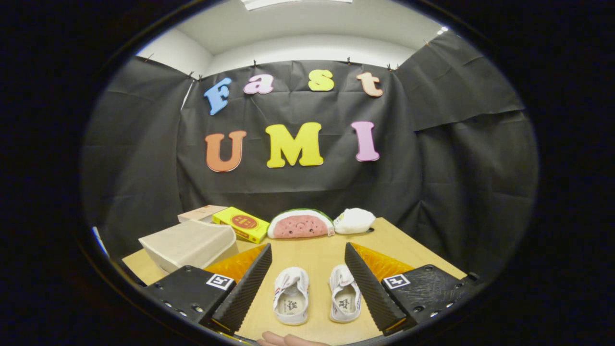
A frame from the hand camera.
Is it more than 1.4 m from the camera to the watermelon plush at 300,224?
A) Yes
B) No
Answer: B) No
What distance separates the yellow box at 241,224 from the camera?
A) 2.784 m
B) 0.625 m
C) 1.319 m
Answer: B) 0.625 m
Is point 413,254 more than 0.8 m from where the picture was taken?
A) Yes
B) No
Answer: B) No
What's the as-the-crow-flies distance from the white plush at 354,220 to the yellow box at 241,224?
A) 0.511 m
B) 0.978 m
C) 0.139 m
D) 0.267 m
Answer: A) 0.511 m
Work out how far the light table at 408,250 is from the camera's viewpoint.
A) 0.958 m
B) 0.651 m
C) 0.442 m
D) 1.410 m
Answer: C) 0.442 m
